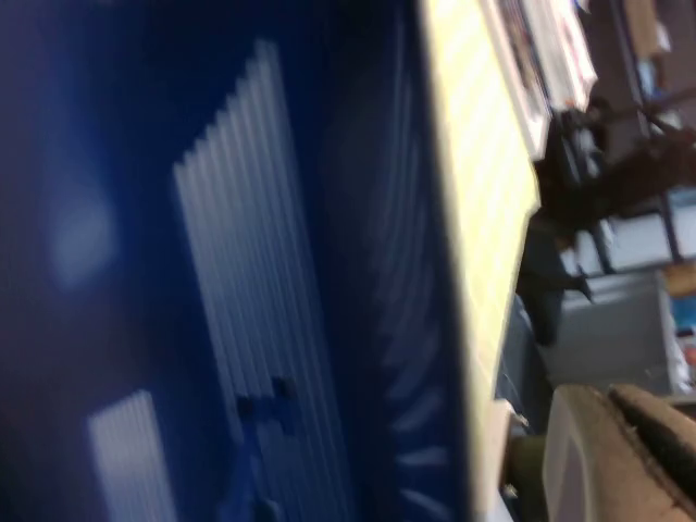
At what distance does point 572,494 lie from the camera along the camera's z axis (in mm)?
96

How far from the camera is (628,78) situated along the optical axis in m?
2.20

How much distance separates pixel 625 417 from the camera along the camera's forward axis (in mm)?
96

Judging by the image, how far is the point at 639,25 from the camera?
7.197 ft

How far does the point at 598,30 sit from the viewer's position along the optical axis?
224.1cm

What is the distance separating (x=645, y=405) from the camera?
0.10 metres

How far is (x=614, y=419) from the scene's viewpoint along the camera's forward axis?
0.309 feet

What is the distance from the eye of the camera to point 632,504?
0.08 metres

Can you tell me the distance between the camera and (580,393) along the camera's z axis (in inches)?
3.98
